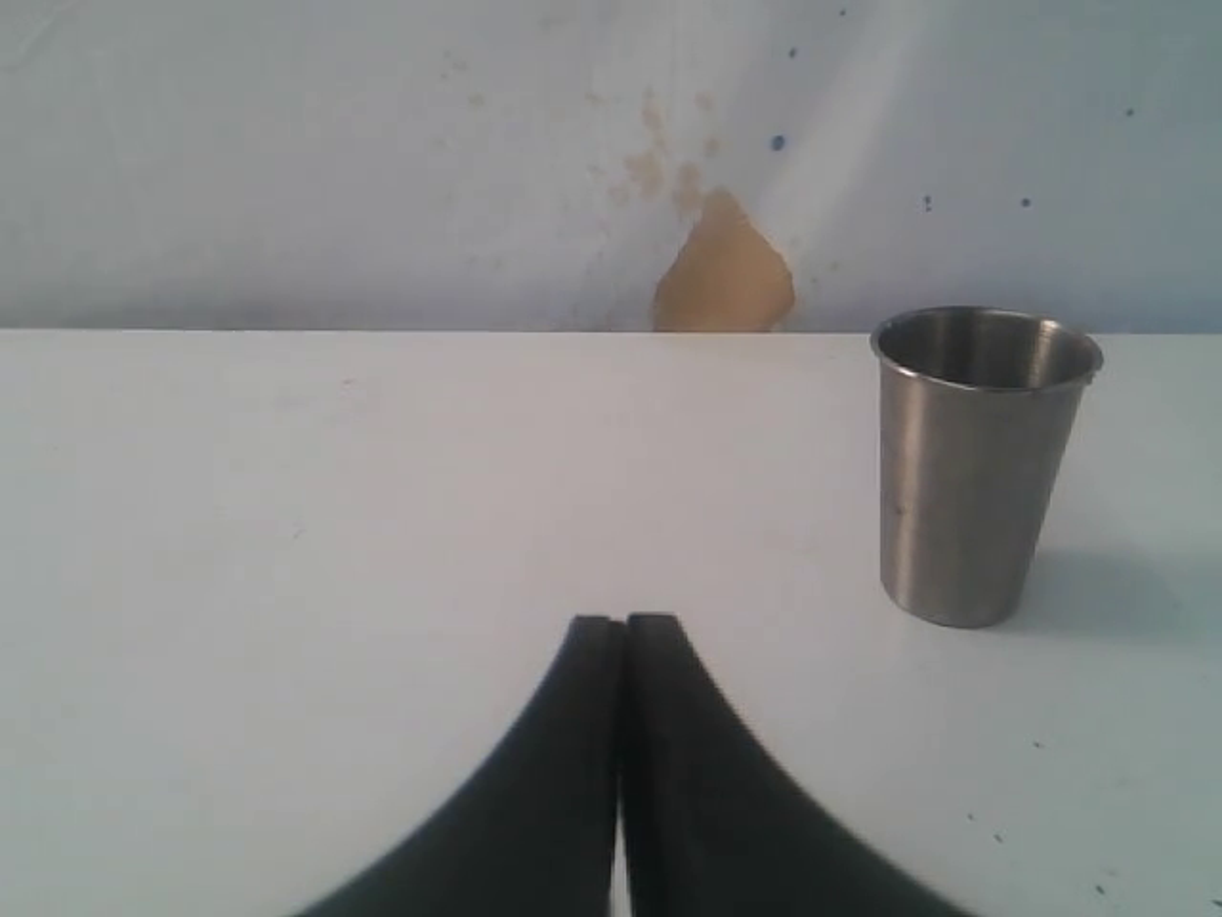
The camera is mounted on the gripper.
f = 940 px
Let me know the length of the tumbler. The actual length of the tumbler is close to 13.7 cm.
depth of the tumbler The camera is separated from the tumbler by 37.0 cm.
